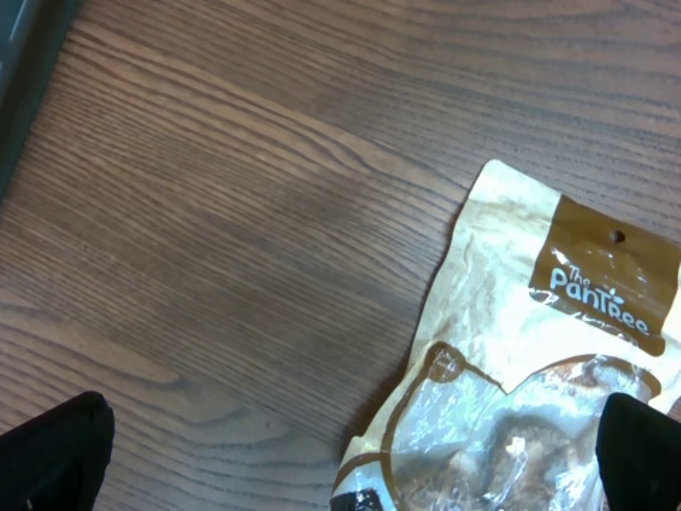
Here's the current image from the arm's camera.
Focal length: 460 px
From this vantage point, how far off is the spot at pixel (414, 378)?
~9.3 in

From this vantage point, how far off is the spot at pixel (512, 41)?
~9.8 in

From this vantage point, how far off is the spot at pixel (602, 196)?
~9.6 in

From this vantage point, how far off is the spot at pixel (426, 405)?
~9.2 in

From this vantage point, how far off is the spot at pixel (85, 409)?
~3.3 in

